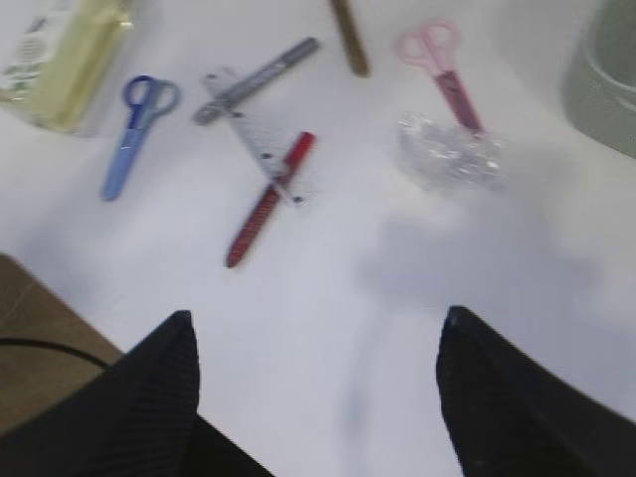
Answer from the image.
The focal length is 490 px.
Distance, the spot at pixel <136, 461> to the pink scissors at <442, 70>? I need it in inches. Just about 16.0 inches.
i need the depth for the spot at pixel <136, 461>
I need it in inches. 3.3 inches.
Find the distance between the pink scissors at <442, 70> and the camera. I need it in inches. Its depth is about 16.8 inches.
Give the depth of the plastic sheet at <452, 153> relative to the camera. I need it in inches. 15.7 inches, roughly.
